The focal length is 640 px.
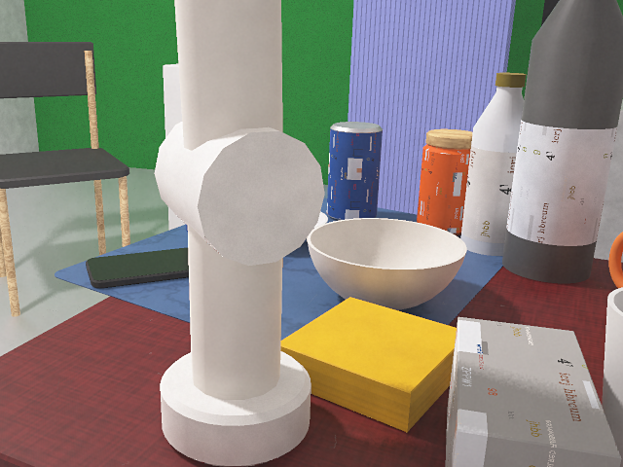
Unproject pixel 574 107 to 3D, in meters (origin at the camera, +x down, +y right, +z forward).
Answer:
(-0.116, 0.243, 0.611)

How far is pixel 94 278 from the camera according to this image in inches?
23.97

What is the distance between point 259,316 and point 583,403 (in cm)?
17.3

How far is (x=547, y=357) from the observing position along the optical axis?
37.1 centimetres

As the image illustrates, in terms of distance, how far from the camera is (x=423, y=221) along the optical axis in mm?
800

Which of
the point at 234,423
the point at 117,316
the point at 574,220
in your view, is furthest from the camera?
the point at 574,220

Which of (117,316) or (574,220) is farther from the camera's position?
(574,220)

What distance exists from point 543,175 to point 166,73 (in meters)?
1.941

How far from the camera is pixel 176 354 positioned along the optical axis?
0.495m

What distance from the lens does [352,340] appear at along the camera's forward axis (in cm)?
46.6

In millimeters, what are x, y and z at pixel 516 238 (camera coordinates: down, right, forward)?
(6, 211, 678)

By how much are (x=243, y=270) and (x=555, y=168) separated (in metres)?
0.398

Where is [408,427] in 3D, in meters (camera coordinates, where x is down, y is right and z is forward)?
(0.123, 0.061, 0.412)

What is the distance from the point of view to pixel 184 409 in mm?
369

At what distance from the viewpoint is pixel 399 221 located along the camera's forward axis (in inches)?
26.00

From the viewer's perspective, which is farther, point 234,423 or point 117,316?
point 117,316

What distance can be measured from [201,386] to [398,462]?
126mm

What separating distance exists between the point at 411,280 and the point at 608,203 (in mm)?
1604

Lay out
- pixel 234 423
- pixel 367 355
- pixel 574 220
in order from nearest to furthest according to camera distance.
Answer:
pixel 234 423, pixel 367 355, pixel 574 220

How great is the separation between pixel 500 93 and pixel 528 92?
2.36 inches

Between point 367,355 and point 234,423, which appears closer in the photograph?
point 234,423

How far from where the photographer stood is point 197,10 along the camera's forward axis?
0.311 metres

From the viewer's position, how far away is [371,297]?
55.2cm
